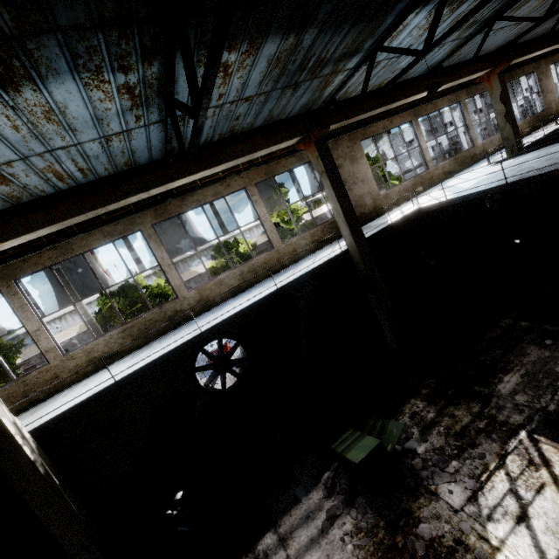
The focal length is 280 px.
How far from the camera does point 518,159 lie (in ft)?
35.9

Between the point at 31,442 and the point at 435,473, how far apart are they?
8.51 m

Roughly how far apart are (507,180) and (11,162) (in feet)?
42.5

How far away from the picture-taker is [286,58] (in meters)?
7.36

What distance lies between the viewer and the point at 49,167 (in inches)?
279

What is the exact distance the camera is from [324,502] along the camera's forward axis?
6.07m

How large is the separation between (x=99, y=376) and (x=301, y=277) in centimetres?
668

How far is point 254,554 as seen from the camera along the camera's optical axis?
572 centimetres

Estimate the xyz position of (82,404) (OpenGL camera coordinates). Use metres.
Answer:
(-4.72, -3.00, -6.70)

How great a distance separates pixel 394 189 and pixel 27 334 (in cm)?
5426

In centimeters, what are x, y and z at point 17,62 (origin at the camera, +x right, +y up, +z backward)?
(-394, 327, -421)

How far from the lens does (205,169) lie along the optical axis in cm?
716

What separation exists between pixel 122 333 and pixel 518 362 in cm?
1144

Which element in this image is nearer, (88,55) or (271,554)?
(88,55)

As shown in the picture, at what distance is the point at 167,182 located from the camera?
6.81 metres

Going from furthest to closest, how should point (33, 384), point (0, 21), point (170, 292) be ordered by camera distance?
point (170, 292), point (33, 384), point (0, 21)

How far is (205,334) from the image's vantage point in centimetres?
782

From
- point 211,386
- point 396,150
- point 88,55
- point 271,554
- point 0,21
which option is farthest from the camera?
point 396,150

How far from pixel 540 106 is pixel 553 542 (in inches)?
1007

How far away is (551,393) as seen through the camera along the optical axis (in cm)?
609

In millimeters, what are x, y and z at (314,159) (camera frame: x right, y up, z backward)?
(1078, 3753, -8734)

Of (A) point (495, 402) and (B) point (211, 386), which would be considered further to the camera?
(B) point (211, 386)

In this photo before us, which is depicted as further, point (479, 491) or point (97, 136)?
point (97, 136)
